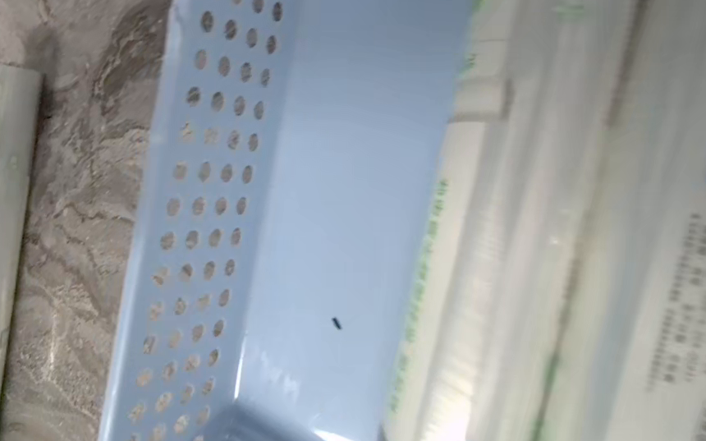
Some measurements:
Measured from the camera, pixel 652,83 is 177 mm away.
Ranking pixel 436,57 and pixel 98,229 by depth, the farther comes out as pixel 98,229.
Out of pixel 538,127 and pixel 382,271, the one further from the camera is pixel 382,271.
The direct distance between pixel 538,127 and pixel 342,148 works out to 99 mm.
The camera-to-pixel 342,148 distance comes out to 264 mm.
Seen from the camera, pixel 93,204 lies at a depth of 343 mm.
